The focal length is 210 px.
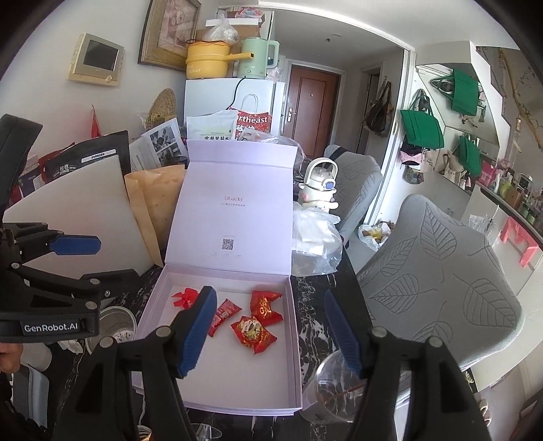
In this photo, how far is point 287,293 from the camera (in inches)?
13.38

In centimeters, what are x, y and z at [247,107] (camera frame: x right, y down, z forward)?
(-11.2, -62.3, 88.2)

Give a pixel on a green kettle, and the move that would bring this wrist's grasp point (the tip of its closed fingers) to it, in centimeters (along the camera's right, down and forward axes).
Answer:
(256,57), offset (-6.6, -89.8, 61.0)

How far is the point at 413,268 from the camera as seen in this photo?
0.406m

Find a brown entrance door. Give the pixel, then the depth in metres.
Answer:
(311,101), 3.258 metres

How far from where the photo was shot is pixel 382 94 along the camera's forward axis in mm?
1621

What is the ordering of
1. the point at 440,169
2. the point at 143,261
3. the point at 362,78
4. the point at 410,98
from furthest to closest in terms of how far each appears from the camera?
the point at 362,78, the point at 440,169, the point at 410,98, the point at 143,261

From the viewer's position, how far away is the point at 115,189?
29.6 centimetres

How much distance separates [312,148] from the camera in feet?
12.454

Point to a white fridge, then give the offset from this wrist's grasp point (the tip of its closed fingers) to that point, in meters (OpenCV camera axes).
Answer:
(234, 101), offset (-0.174, -0.686, 0.728)

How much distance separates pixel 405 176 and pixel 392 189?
19.1 centimetres

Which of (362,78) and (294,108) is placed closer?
(362,78)

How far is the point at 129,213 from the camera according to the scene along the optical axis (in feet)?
1.095

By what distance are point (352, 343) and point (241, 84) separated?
3.537 ft

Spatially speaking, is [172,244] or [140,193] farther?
[172,244]

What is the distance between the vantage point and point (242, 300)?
0.359 m

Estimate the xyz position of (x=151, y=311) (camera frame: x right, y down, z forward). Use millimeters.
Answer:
(-183, 118, 271)

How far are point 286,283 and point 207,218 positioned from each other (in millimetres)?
182

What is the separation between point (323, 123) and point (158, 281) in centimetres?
407.0

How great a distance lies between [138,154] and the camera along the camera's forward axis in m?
0.456

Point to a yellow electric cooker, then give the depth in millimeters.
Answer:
[205,61], 704 millimeters
